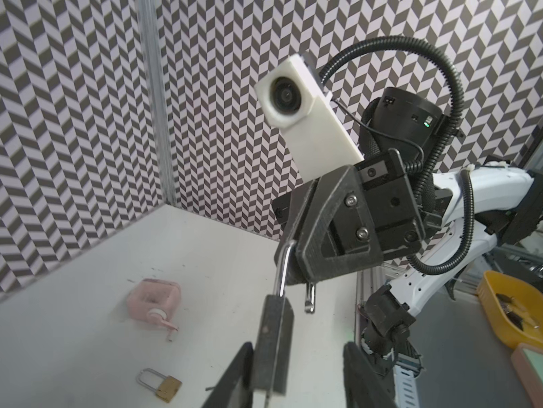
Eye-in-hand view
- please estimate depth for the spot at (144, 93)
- Looks like 0.731m.
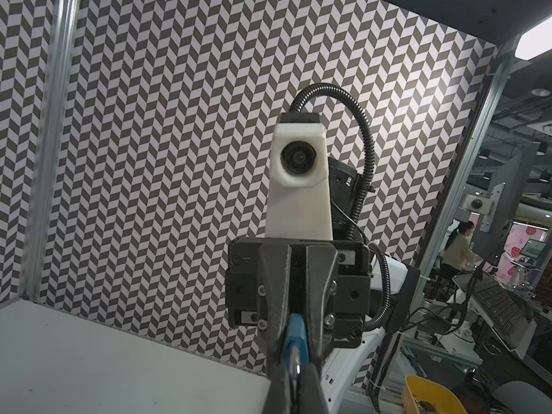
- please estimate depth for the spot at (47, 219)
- Looks like 0.760m.
